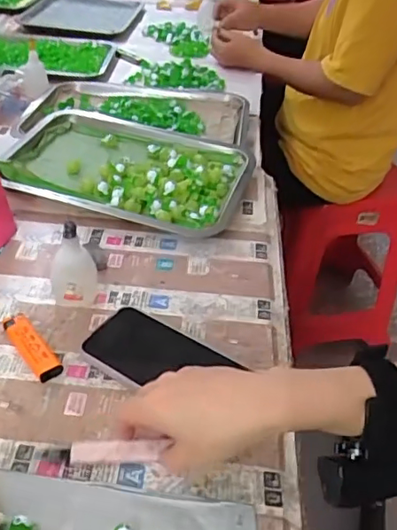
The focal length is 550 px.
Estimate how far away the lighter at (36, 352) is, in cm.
50.6
